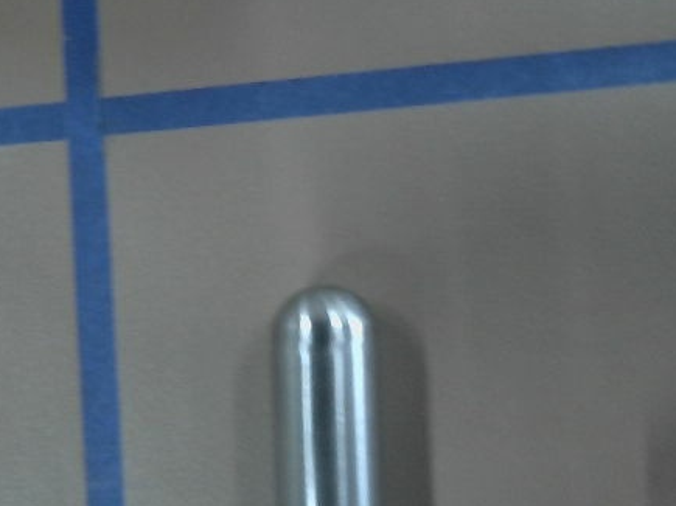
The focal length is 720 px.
### How far away does point (586,385) sit from the point where this was shot, in centimetres? No need to be exact. Spell it out.
Seventeen centimetres

### How much distance separates the camera from point (216,162), in centimetres? No need to be exact. Spell it out.
Eighteen centimetres

### Can you tell how far point (100,169) is from the camera, in centimetres? No need to be exact. Spell it out.
Eighteen centimetres

### More than 30 centimetres between the camera and point (215,416)? True or false?
False

### Determine the distance from point (586,385) to point (215,416). [centimetres] No need to be exact. Spell it out.
Nine centimetres

### Camera distance of point (603,497), in centimetres? No need to be exact. Spell it out.
Seventeen centimetres

### Find the distance between point (171,59) and the camera. [centimetres] No need to be exact. Spell it out.
Eighteen centimetres

### From the camera, how far is point (38,148), in centimetres? No need to be exact. Spell it out.
Eighteen centimetres

